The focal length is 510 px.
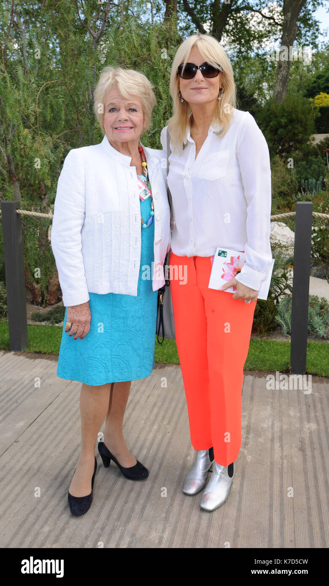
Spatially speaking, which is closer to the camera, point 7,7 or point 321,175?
point 7,7

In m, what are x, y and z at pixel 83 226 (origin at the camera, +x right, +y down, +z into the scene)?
(-0.37, -0.31, 2.35)

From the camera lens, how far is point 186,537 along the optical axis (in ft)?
7.60

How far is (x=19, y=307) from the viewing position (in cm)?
446

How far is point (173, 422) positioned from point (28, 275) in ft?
11.0

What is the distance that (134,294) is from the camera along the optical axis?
243 cm

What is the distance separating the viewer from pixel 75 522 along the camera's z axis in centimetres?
242

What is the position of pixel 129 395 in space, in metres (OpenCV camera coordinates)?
(-0.26, 0.75, 3.76)

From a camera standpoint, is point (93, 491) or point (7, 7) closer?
point (93, 491)

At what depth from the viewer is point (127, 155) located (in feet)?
7.93

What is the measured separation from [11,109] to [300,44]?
65.2ft

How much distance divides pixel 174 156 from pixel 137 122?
0.77 ft

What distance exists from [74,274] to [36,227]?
3.62 metres

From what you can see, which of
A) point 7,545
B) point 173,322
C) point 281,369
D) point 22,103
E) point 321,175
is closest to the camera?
point 7,545

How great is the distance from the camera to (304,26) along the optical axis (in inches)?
809

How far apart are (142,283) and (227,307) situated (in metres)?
0.43

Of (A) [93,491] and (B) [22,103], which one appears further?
(B) [22,103]

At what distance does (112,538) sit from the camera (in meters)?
2.31

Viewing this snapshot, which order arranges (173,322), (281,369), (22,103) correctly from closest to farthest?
(173,322) < (281,369) < (22,103)

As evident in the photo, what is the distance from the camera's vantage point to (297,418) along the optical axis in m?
3.33

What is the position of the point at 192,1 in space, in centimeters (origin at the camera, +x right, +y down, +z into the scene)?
(106, -1106, 1933)

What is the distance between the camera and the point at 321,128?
20547 mm

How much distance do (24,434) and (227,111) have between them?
2.27 metres
